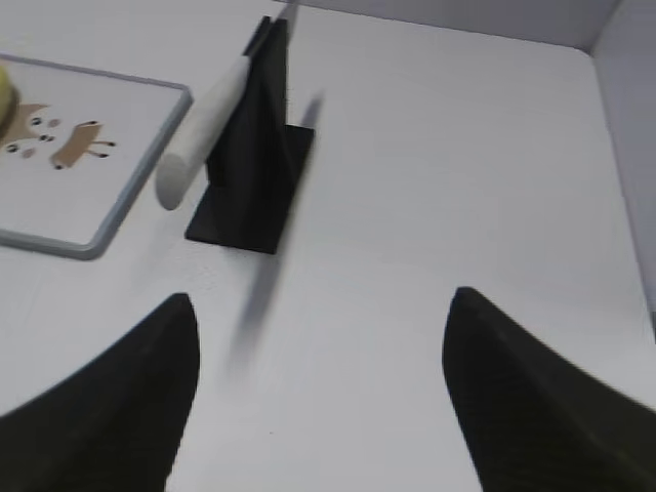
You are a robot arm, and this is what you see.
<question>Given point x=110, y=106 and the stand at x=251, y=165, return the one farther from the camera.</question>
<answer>point x=110, y=106</answer>
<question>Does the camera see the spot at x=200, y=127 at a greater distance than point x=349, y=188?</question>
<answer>no</answer>
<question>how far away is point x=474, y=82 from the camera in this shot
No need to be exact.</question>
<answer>577 millimetres</answer>
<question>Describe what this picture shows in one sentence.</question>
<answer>A black stand with a white rounded object against it sits on a white tabletop, next to a grey-rimmed tray with a cartoon design, with two dark gripper fingers in the foreground.</answer>
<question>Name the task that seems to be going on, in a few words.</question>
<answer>Handling items on a white table</answer>
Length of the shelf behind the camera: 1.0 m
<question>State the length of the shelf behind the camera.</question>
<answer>1.0 m</answer>
